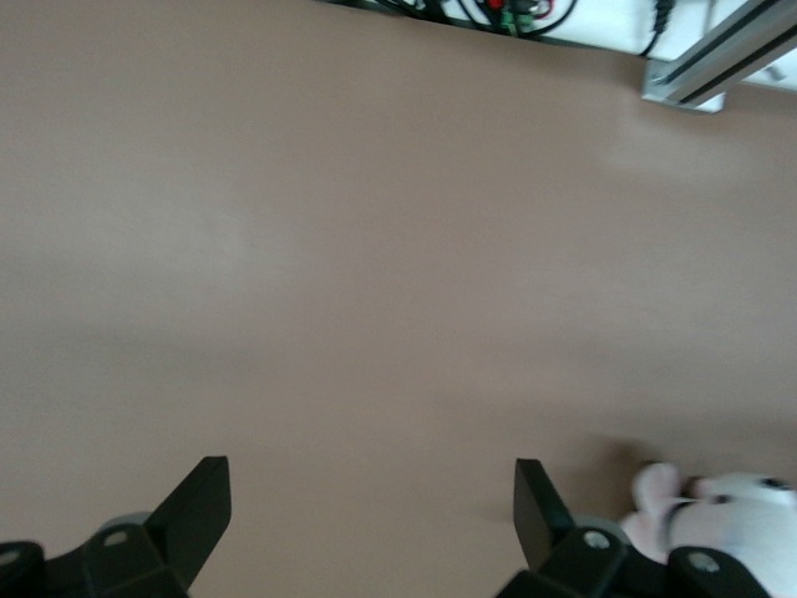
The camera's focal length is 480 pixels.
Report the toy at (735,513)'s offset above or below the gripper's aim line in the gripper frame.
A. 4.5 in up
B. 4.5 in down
B. 4.5 in down

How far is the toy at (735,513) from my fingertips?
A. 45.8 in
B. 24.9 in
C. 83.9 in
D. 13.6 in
D. 13.6 in

